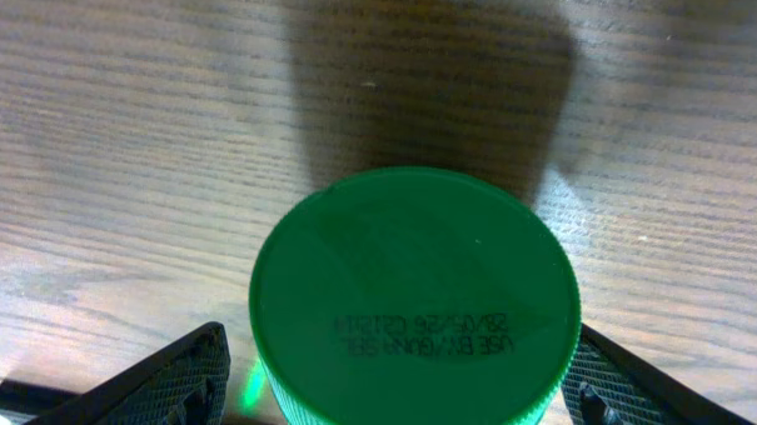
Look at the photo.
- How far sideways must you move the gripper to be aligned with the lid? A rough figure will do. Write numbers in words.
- Five millimetres right
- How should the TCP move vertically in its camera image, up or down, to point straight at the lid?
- Up
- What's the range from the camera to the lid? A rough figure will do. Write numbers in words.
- Seventy-six millimetres
